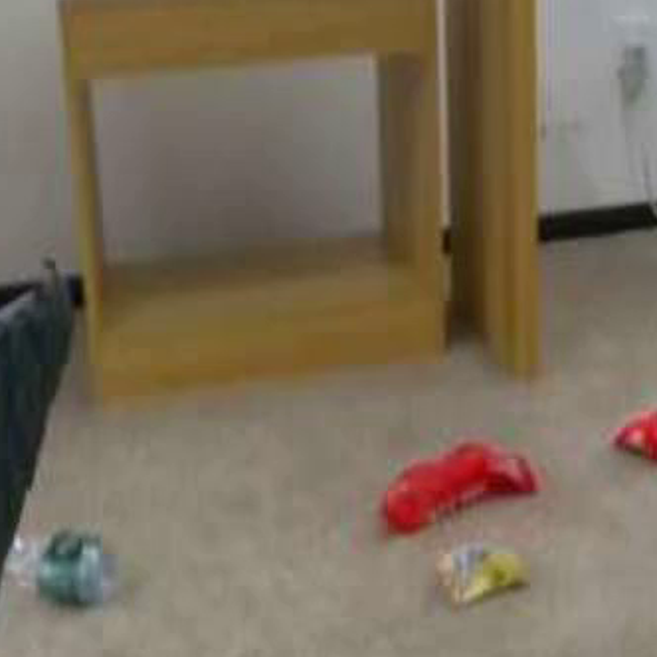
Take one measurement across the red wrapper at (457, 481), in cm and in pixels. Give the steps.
Real span ~ 20.1 cm
Endpoints: (381, 507), (526, 459)
Apparent span = sqrt((526 - 381)**2 + (507 - 459)**2) = 153 px
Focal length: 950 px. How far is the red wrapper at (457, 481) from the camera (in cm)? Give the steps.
Depth = focal length * real span / apparent span = 950 * 20.1 / 153 = 124.8 cm
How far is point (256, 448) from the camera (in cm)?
136.8
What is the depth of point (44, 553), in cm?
106.6
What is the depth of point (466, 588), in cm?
102.1
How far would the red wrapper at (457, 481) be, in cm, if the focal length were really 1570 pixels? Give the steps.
Depth = focal length * real span / apparent span = 1570 * 20.1 / 153 = 206.3 cm
